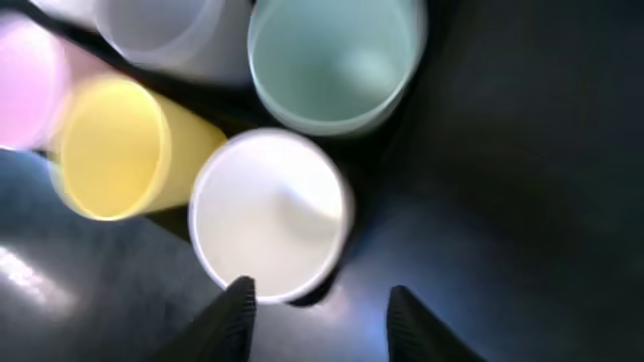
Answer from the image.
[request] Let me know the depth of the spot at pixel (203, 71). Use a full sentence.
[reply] Measured from the camera, the spot at pixel (203, 71) is 0.188 meters away.
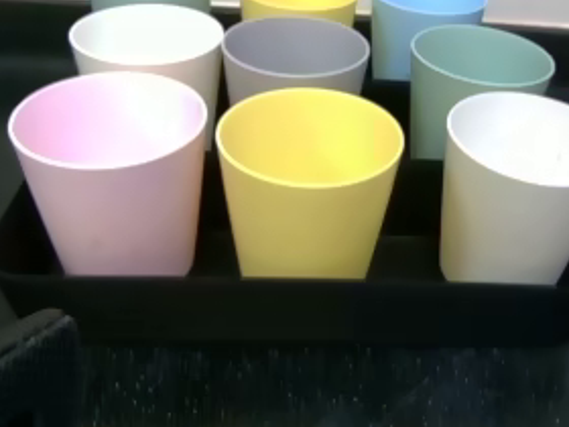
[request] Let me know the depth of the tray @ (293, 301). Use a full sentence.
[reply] Measured from the camera, the tray @ (293, 301) is 0.272 meters away.
